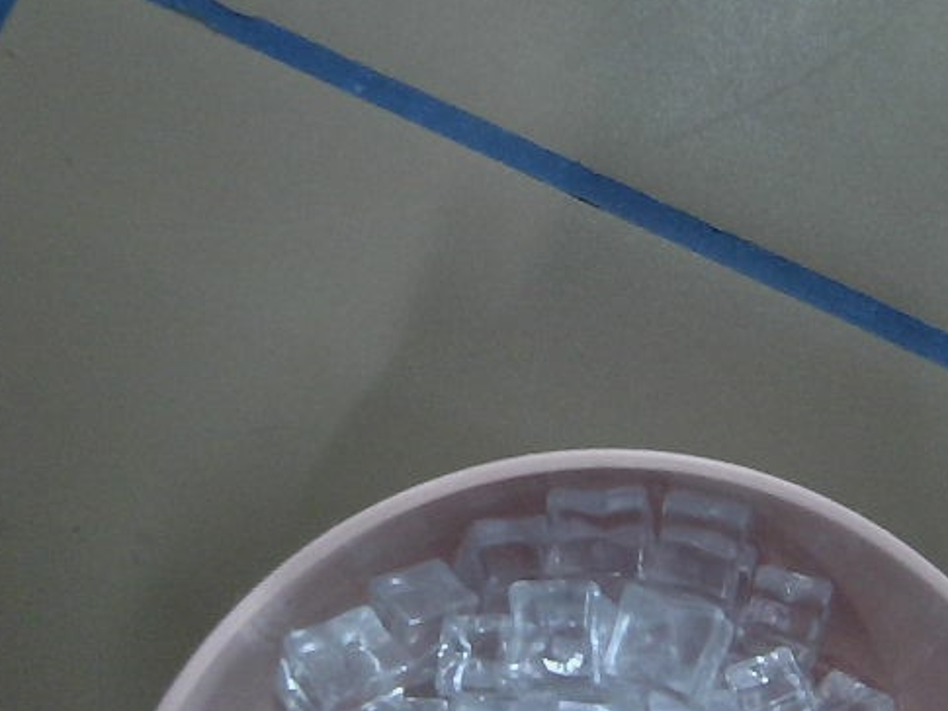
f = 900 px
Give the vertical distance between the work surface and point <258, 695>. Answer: Point <258, 695> is 57 millimetres above the work surface.
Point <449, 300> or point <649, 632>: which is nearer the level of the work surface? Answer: The one that's lower is point <449, 300>.
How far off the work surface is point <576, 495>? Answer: Measured up from the work surface, point <576, 495> is at 59 millimetres.
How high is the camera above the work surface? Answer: The lens's height over the work surface is 278 millimetres.
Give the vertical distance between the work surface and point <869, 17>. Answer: Point <869, 17> is 0 millimetres above the work surface.
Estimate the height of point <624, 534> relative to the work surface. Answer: Measured up from the work surface, point <624, 534> is at 63 millimetres.
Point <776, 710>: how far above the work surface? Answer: Measured up from the work surface, point <776, 710> is at 53 millimetres.
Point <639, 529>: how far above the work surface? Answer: Relative to the work surface, the height of point <639, 529> is 64 millimetres.
